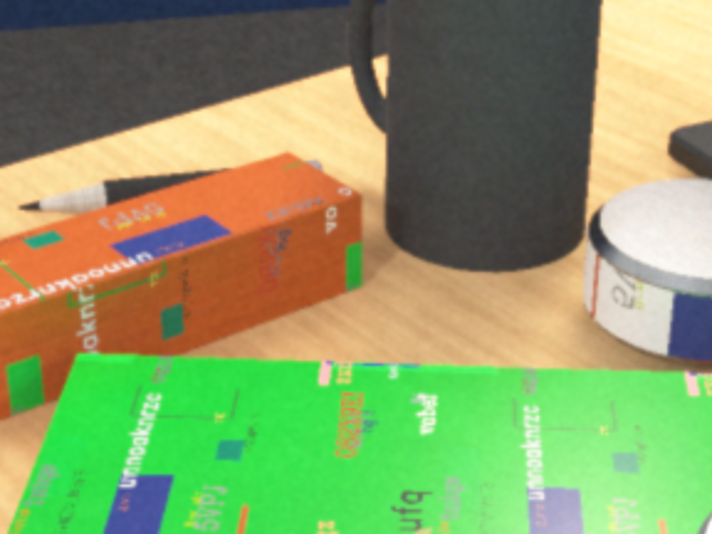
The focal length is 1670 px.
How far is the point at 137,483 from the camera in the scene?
18.97 inches

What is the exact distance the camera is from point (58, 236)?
1.879ft

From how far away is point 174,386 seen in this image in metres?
0.526

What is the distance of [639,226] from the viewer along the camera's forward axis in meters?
0.586

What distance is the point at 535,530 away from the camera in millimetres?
462

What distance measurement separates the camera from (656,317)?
0.563 meters
